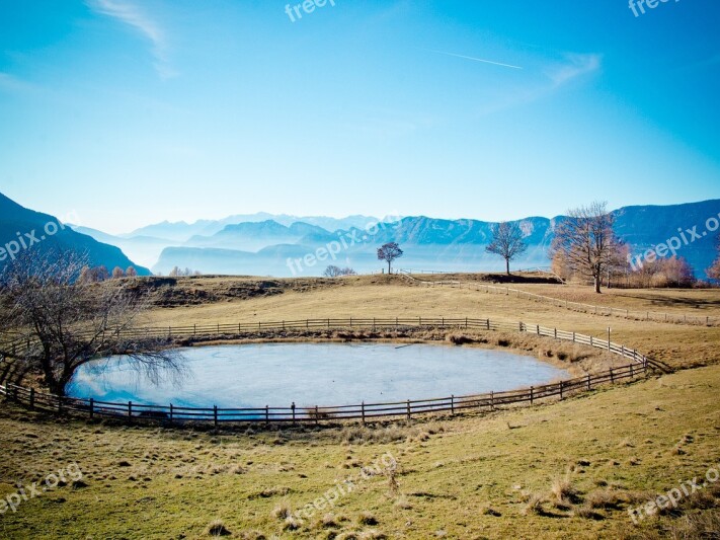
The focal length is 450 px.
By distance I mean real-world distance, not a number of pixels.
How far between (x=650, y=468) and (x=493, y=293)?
6121cm

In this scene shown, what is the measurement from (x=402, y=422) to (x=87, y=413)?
18900 mm

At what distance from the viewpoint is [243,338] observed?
175ft

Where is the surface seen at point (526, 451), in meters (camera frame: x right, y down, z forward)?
(6.70, 7.32, 17.85)

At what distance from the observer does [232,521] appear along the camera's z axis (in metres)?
13.3

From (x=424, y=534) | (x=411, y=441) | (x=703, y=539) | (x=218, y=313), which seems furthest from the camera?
(x=218, y=313)

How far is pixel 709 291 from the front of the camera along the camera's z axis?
7150cm

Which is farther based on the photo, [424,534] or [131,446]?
[131,446]

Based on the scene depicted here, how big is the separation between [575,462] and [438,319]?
137ft

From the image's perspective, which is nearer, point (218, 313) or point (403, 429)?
point (403, 429)

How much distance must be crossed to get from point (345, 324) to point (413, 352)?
44.5 feet

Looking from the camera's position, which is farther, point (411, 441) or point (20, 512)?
point (411, 441)

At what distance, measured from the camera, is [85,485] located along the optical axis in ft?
52.8

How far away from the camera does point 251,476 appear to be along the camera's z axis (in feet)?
57.4

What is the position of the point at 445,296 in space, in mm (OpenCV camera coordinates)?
(14205, 4430, 73911)

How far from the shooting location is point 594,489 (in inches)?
511

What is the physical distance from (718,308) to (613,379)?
1428 inches

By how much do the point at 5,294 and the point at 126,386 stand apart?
10907 mm

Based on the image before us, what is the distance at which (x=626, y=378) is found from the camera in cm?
3110

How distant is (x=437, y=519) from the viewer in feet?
40.4

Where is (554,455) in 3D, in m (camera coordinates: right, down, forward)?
(7.39, 7.04, 16.79)

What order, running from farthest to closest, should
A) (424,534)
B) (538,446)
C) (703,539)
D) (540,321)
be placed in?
(540,321), (538,446), (424,534), (703,539)

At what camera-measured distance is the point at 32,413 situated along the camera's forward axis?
26072 millimetres
